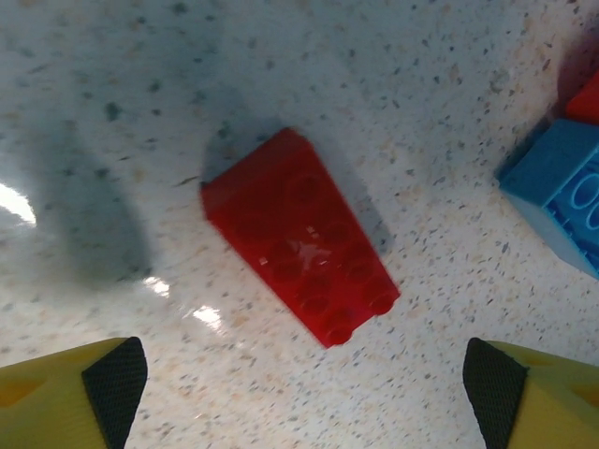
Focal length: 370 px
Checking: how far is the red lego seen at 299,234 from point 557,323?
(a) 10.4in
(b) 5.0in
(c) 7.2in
c
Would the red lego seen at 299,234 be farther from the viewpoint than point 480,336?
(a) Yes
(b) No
b
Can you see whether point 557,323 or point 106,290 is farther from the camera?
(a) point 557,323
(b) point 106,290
a
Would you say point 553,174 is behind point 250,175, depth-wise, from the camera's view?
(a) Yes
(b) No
a
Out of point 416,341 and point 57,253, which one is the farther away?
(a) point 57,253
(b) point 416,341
b
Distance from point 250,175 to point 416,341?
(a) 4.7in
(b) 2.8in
a
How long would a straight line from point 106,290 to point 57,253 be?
0.7in
